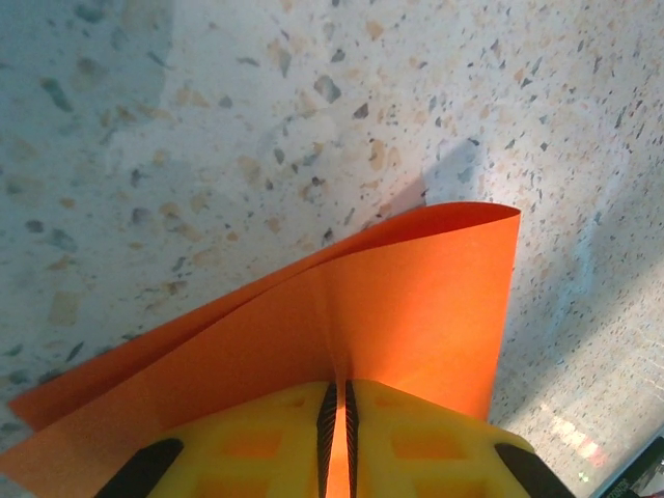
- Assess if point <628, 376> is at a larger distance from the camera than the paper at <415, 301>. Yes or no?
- yes
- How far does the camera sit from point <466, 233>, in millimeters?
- ~85 millimeters
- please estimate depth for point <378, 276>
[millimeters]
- ~81 millimeters
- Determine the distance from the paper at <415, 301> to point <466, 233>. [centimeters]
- ~1.8 centimeters
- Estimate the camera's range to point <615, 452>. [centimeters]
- ~31.3 centimeters
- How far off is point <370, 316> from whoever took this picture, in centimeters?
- ~8.5 centimeters
